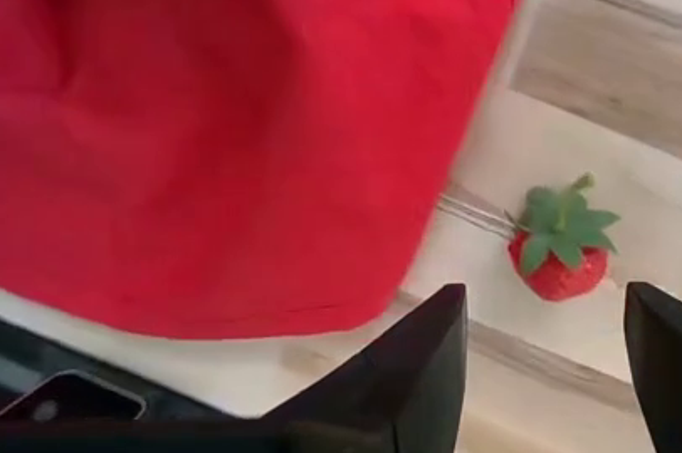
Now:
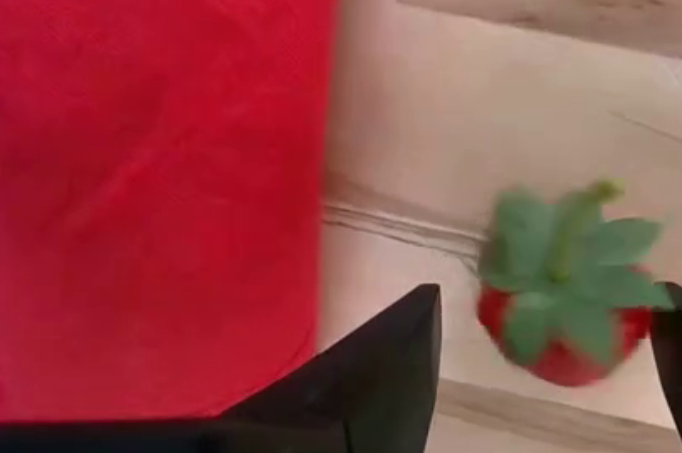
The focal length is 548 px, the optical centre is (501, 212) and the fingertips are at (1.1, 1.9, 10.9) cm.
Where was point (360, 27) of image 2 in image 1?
[484, 96]
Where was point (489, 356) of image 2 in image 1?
[506, 287]
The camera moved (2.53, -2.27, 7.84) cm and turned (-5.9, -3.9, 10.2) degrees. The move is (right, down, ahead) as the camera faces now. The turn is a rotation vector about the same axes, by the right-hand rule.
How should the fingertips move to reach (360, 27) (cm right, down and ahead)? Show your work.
Match in image 1: (484, 96)
Lens distortion: small
With the camera's turn undone = (484, 96) rotated by (5.9, 3.9, -10.2) degrees = (495, 38)
Parallax in x = 495 - 360 = 135 px
Pixels from centre = 495 - 501 = -6 px
Depth = (focal length × move right - pixels from centre × move ahead) / parallax = (548 × 2.53 - (-6) × 7.84) / 135 = (1386.44 - (-47.04)) / 135 = 1433.48 / 135 = 10.6 cm
Right of the camera = (x - centre x) × depth / focal length = (360 - 501) × 10.6 / 548 = -2.7 cm
Down from the camera = (y - centre y) × depth / focal length = (27 - 212) × 10.6 / 548 = -3.6 cm
From the fingertips = (right, down, depth) - fingertips = (-2.7, -3.6, 10.6) - (1.1, 1.9, 10.9) = (-3.8, -5.5, -0.3) cm
Between the fingers? no
